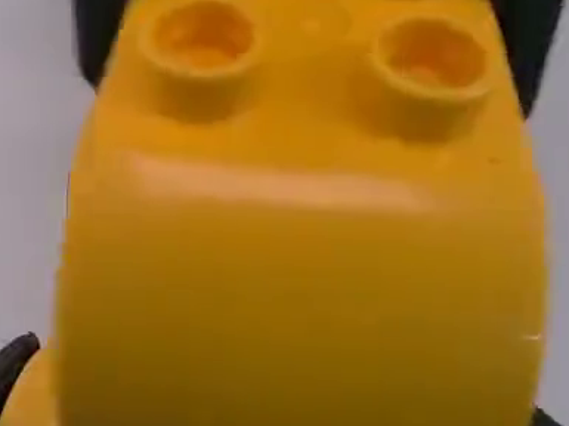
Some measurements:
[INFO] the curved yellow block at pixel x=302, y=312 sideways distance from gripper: 5 millimeters right
